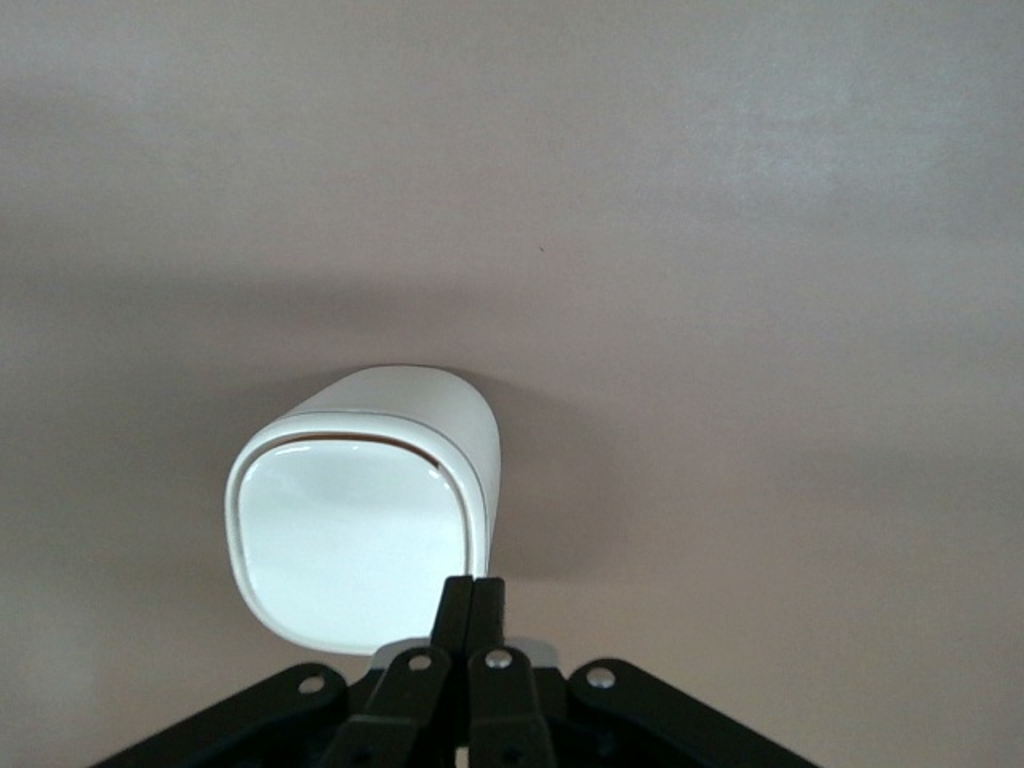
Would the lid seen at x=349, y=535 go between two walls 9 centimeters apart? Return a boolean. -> False
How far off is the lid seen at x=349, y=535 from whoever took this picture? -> Roughly 0.294 meters from the viewpoint.
